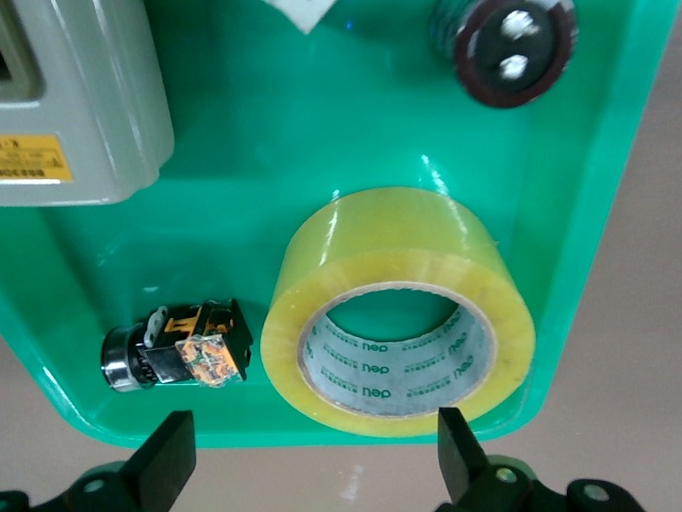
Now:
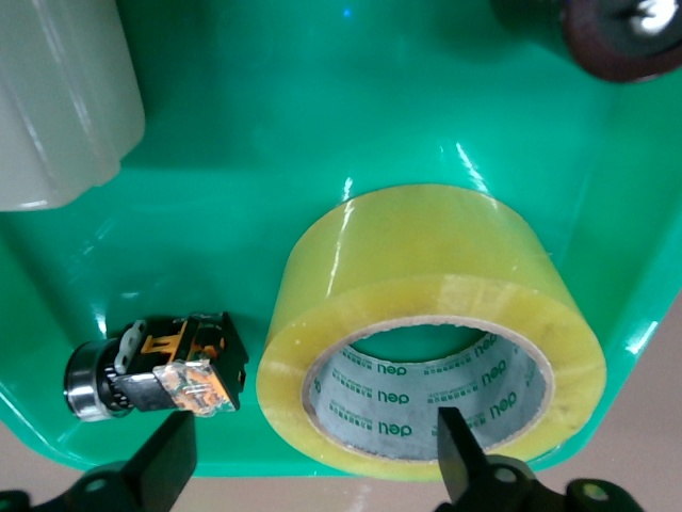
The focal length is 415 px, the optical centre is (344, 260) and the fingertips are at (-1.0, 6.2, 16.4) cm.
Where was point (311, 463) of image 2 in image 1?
[307, 430]
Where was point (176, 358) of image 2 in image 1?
[194, 334]
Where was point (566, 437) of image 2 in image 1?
[513, 389]
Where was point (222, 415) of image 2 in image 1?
[231, 386]
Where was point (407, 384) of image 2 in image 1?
[388, 358]
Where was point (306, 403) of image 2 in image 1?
[300, 361]
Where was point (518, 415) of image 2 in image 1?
[473, 372]
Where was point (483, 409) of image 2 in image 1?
[448, 372]
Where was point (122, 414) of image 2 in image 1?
[148, 386]
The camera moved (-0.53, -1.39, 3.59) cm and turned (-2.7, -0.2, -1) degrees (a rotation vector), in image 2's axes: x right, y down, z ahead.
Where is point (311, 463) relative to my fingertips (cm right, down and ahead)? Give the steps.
Same point in image 1: (307, 430)
Lens distortion: small
Corrected for the turn = (307, 430) rotated by (2.7, 0.2, 1) degrees = (306, 407)
Parallax in y = 407 - 463 = -56 px
Pixels from centre = 407 - 260 = 147 px
Depth = (focal length * move down - pixels from centre * move ahead) / parallax = (415 * (-1.39) - 147 * 3.59) / (-56) = (-576.85 - 527.73) / (-56) = -1104.58 / (-56) = 19.7 cm
Right of the camera = (x - centre x) * depth / focal length = (311 - 344) * 19.7 / 415 = -1.6 cm
Down from the camera = (y - centre y) * depth / focal length = (463 - 260) * 19.7 / 415 = 9.6 cm
From the fingertips = (right, down, depth) - fingertips = (-1.6, 9.6, 19.7) - (-1.0, 6.2, 16.4) = (-0.6, 3.4, 3.3) cm
Would the fingertips close on that exact spot? no
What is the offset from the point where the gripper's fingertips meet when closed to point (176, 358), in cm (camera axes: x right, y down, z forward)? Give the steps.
Same point in image 1: (194, 334)
Lens distortion: small
Corrected for the turn = (194, 334) rotated by (2.7, 0.2, 1) degrees = (196, 311)
Parallax in y = 311 - 358 = -47 px
Pixels from centre = 311 - 260 = 51 px
Depth = (focal length * move down - pixels from centre * move ahead) / parallax = (415 * (-1.39) - 51 * 3.59) / (-47) = (-576.85 - 183.09) / (-47) = -759.94 / (-47) = 16.2 cm
Right of the camera = (x - centre x) * depth / focal length = (176 - 344) * 16.2 / 415 = -6.6 cm
Down from the camera = (y - centre y) * depth / focal length = (358 - 260) * 16.2 / 415 = 3.8 cm
From the fingertips = (right, down, depth) - fingertips = (-6.6, 3.8, 16.2) - (-1.0, 6.2, 16.4) = (-5.6, -2.4, -0.2) cm
Would the fingertips close on that exact spot? no
